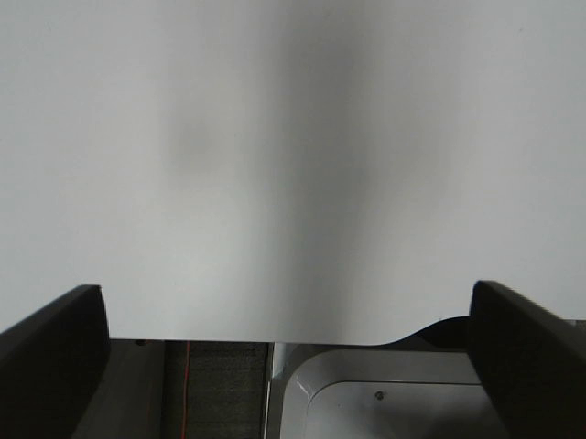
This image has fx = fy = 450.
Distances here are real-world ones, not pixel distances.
Between the point at 384,175 and the point at 534,106, the distance is 91 mm.
The point at 268,294 sits 277 mm from the camera.
The distance of the point at 268,294 from the point at 528,368 is about 193 mm.
The camera is separated from the point at 384,175 by 262 mm.
When the point at 515,283 and the point at 389,51 are compared by camera distance, the farther is the point at 515,283.
The point at 469,99 appears at a camera distance of 253 mm.
